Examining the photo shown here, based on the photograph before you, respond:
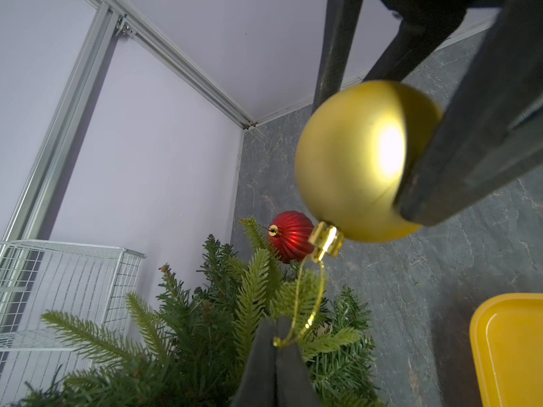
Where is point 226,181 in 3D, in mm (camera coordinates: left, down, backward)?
(134, -61, -688)

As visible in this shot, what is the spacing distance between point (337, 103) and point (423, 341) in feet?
1.270

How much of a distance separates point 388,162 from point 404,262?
0.369 m

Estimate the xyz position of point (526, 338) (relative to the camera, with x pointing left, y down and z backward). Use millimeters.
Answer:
(-305, 151, -275)

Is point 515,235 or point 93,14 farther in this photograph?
point 93,14

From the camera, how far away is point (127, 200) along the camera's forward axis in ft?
1.514

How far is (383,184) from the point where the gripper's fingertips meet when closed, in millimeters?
70

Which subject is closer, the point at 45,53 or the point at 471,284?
the point at 471,284

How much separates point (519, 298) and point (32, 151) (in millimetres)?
687

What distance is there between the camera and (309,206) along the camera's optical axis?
91 millimetres

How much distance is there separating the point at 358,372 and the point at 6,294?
44.8 cm

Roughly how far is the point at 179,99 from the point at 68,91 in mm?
239

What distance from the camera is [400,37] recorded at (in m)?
0.090

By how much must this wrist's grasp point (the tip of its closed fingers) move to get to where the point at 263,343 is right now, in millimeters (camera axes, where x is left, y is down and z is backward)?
(2, -8, 23)

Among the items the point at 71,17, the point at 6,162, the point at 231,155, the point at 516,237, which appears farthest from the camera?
the point at 231,155

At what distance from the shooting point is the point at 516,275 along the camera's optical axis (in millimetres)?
296

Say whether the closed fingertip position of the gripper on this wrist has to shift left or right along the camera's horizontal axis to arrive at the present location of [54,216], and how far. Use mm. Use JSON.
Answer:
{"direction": "left", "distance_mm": 351}

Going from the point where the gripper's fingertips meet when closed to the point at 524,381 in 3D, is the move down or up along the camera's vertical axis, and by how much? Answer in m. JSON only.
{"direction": "down", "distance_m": 0.144}

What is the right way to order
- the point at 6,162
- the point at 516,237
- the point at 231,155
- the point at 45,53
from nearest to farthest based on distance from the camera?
the point at 516,237 < the point at 6,162 < the point at 45,53 < the point at 231,155

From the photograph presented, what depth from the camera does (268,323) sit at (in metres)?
0.082

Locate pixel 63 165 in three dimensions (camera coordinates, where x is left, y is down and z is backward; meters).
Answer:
(0.342, -0.059, -0.372)

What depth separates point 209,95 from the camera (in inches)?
25.60

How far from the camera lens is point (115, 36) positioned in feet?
1.533

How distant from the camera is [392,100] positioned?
6.8 cm

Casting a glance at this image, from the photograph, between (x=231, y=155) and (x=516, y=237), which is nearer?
(x=516, y=237)

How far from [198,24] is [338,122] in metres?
0.578

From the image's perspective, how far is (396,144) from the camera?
0.066 m
